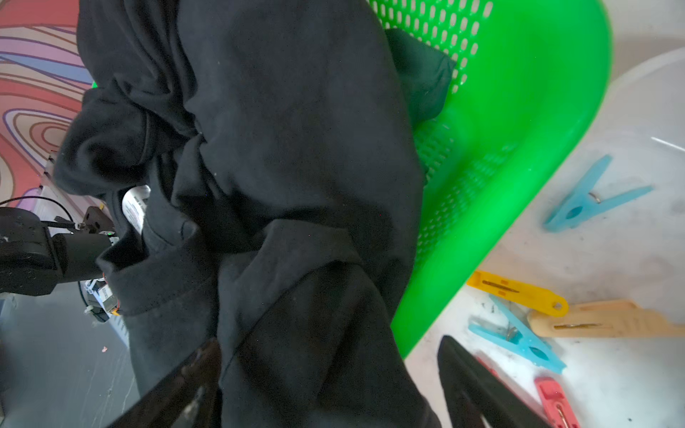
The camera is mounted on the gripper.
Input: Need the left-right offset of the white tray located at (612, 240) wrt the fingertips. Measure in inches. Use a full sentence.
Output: The arm's lateral step to align the jaws with the white tray located at (612, 240) is 7.7 inches right.
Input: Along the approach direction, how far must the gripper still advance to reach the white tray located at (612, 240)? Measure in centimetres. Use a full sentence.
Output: Only counting the approach direction, the white tray located at (612, 240) is forward of the fingertip plane by 8.1 centimetres.
